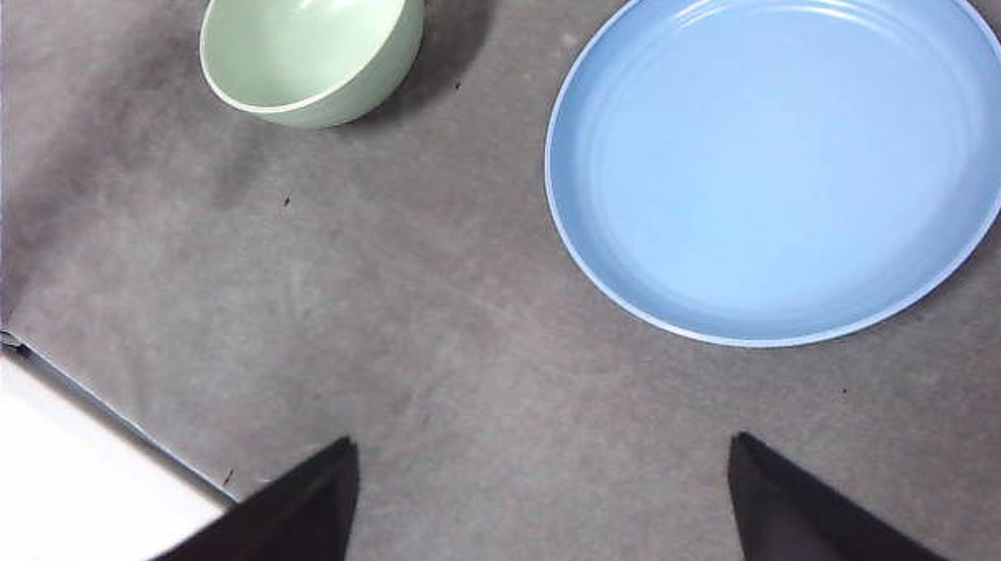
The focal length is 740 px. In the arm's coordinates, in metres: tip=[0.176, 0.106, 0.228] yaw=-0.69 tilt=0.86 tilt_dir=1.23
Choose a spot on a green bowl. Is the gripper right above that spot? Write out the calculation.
Green bowl: at (314, 15)
Spot straight below the gripper: (731, 554)
Gap right in the image ~ -0.221 m
Gap up in the image ~ 0.322 m
Image right, in the arm's axes = (cos(yaw), sin(yaw)) = (cos(-0.69), sin(-0.69)) = (0.771, -0.637)
Image up, in the arm's axes = (-sin(yaw), cos(yaw)) = (0.637, 0.771)
Move = gap right * image right + gap up * image up = -0.221 * (0.771, -0.637) + 0.322 * (0.637, 0.771) = (0.035, 0.389) m
Goal = tip + move = (0.176, 0.106) + (0.035, 0.389) = (0.211, 0.495) m
Distance to move = sqrt(0.035**2 + 0.389**2) = 0.391 m
Lined up (within 0.02 m)? 0.391 >= 0.02, so no
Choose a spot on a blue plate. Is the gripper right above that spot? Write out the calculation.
Blue plate: at (783, 136)
Spot straight below the gripper: (731, 554)
Gap right in the image ~ 0.045 m
Gap up in the image ~ 0.183 m
Image right, in the arm's axes = (cos(yaw), sin(yaw)) = (cos(-0.69), sin(-0.69)) = (0.771, -0.637)
Image up, in the arm's axes = (-sin(yaw), cos(yaw)) = (0.637, 0.771)
Move = gap right * image right + gap up * image up = 0.045 * (0.771, -0.637) + 0.183 * (0.637, 0.771) = (0.151, 0.112) m
Goal = tip + move = (0.176, 0.106) + (0.151, 0.112) = (0.327, 0.218) m
Distance to move = sqrt(0.151**2 + 0.112**2) = 0.188 m
Lined up (within 0.02 m)? 0.188 >= 0.02, so no
